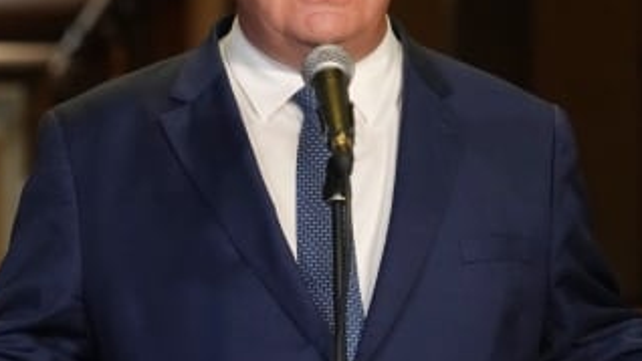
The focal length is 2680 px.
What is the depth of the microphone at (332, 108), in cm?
241.2
